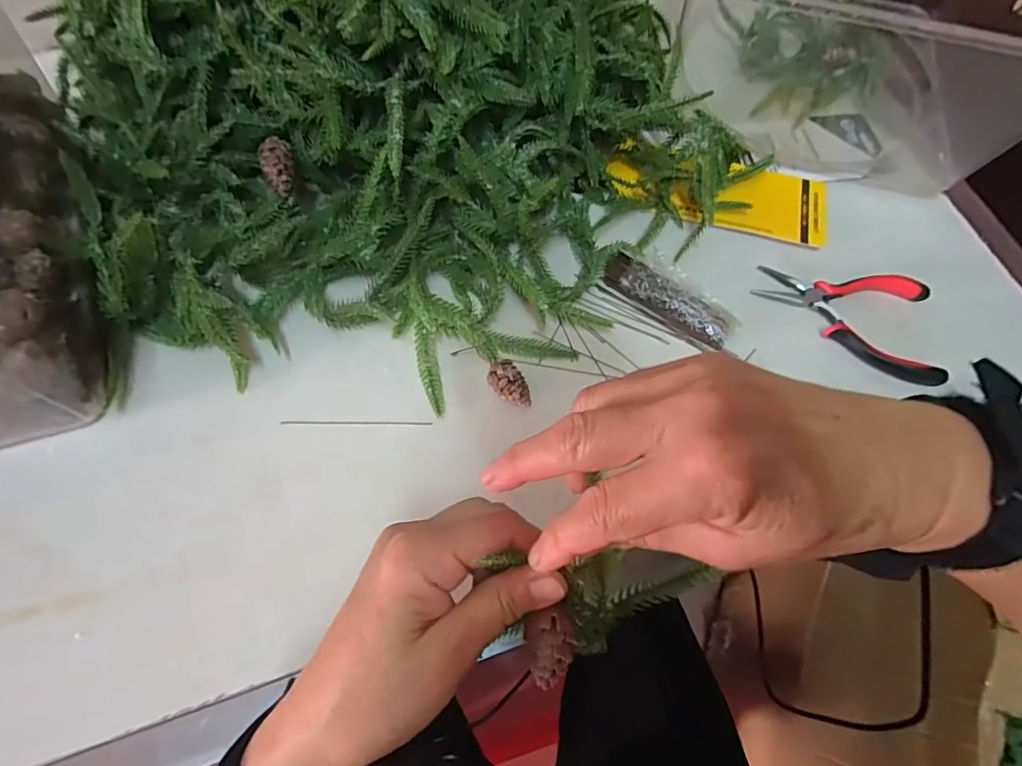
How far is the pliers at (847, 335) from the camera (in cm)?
41.1
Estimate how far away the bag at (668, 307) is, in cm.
41.4
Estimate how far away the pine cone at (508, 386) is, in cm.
36.9
